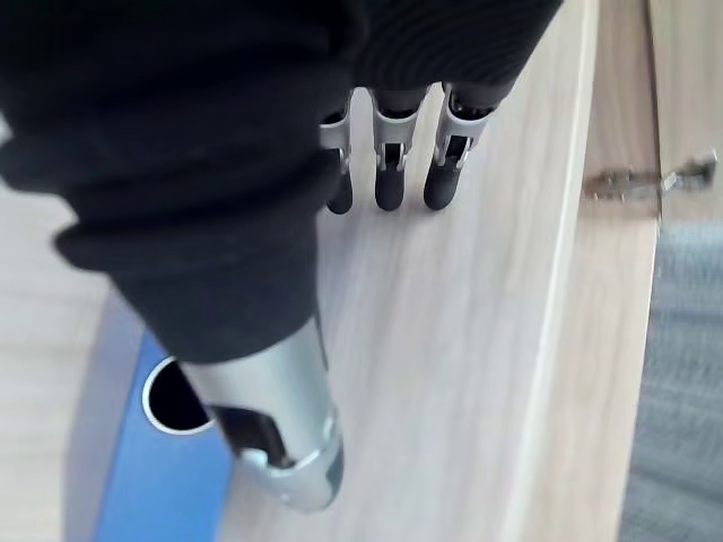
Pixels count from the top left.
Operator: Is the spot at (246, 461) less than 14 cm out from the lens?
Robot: yes
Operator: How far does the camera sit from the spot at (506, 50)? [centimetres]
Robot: 6.3 cm
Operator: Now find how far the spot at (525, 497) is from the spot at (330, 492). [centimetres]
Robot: 7.3 cm
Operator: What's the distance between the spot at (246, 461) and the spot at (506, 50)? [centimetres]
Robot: 9.2 cm
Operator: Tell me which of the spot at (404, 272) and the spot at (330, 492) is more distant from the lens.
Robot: the spot at (404, 272)
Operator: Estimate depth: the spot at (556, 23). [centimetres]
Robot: 13.7 cm
